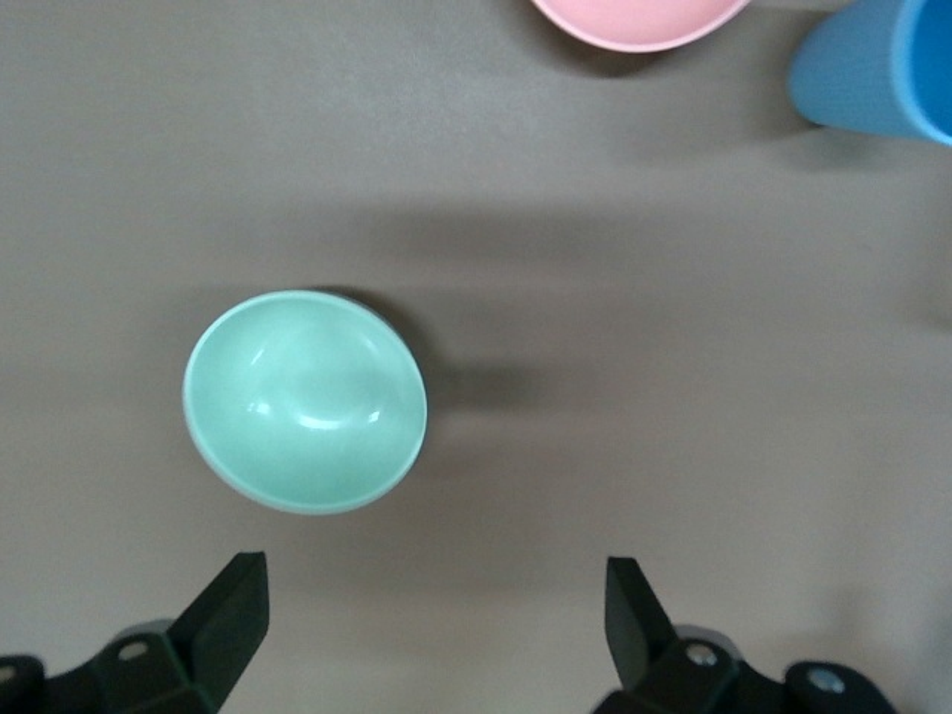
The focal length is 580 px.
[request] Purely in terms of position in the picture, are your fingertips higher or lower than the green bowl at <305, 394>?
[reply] Lower
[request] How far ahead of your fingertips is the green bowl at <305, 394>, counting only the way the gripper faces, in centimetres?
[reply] Roughly 20.7 cm
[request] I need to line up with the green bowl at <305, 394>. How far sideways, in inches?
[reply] Left by 3.9 in
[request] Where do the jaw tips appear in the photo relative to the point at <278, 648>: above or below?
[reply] Above
